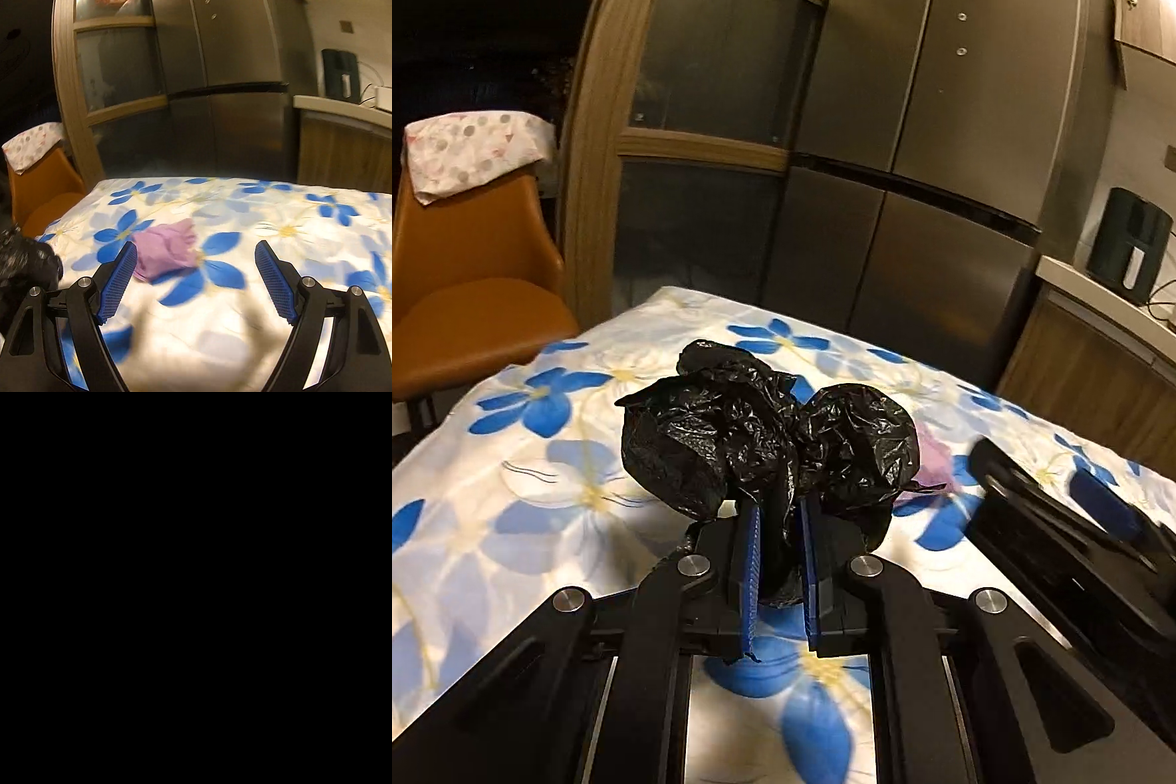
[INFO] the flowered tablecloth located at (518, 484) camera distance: 6.9 in.
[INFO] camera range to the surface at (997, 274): 28.3 in.
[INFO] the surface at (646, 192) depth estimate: 35.5 in.
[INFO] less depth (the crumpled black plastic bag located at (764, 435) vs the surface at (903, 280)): The crumpled black plastic bag located at (764, 435).
